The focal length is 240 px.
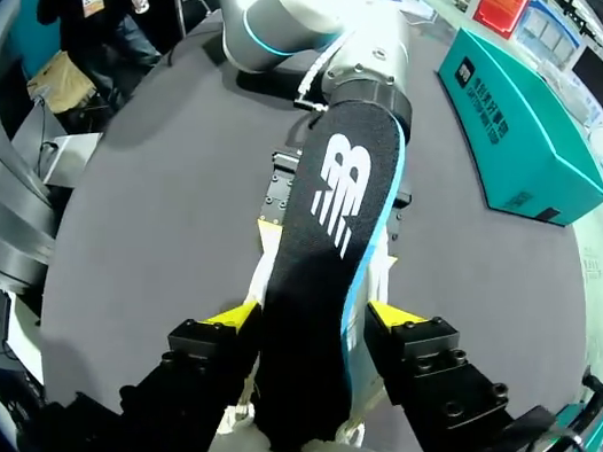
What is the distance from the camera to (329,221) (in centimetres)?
12.3

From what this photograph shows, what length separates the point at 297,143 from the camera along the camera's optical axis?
0.292m

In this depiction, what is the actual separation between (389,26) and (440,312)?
343 mm

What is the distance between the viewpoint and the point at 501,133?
243 mm

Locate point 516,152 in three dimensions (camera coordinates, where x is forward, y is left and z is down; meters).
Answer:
(0.216, -0.284, -0.095)

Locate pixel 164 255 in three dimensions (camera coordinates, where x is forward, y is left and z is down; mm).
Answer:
(226, 145, 32)

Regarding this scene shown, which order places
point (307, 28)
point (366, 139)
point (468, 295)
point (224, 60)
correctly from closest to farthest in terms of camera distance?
point (366, 139) < point (307, 28) < point (468, 295) < point (224, 60)

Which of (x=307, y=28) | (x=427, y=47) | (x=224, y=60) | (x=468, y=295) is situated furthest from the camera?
(x=427, y=47)

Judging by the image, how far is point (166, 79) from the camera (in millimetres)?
342

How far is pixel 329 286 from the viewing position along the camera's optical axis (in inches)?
4.75

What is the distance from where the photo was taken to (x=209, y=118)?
302 millimetres

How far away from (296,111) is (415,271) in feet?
0.851

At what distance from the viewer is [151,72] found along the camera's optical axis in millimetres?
355

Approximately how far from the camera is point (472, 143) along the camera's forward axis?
315 millimetres

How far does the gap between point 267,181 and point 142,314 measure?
20.2 centimetres

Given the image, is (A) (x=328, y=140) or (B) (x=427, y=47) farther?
(B) (x=427, y=47)

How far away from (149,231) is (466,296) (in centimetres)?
36.8

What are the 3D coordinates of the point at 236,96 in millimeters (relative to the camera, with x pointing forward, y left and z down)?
(323, 101, -194)

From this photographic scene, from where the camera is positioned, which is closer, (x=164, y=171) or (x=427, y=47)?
(x=164, y=171)

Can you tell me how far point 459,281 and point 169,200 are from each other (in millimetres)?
349

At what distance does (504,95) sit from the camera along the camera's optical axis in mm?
222

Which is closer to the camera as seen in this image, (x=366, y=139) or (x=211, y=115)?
(x=366, y=139)

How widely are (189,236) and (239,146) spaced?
0.127m
